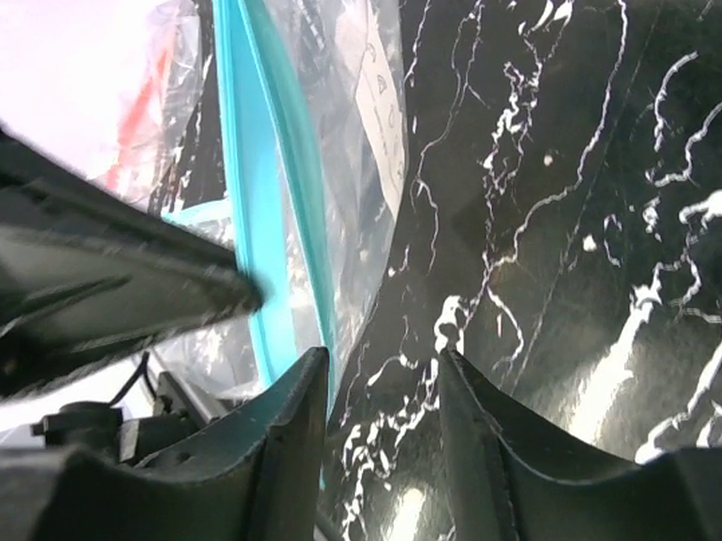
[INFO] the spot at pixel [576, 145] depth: 25 cm
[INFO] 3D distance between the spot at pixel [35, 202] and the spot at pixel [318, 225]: 7 cm
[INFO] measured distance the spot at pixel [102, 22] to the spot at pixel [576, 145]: 63 cm
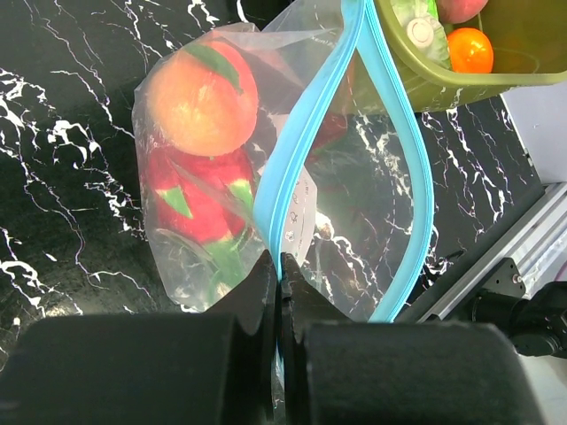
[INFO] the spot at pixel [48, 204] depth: 31 cm
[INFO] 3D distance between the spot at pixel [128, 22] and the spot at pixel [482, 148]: 51 cm
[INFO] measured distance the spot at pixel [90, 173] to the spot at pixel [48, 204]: 4 cm
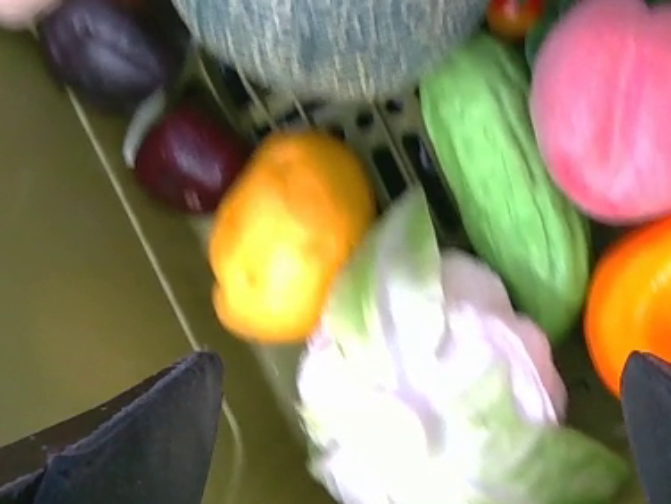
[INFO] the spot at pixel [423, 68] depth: 24 cm
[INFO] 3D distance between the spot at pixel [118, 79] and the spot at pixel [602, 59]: 19 cm
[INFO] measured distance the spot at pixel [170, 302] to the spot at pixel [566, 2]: 21 cm
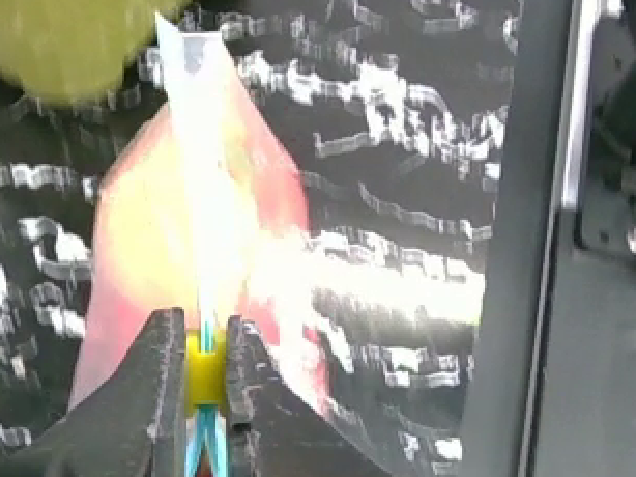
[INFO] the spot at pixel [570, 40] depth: 62 cm
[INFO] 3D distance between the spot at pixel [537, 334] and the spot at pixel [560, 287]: 3 cm
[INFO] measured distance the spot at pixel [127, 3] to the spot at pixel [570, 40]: 33 cm
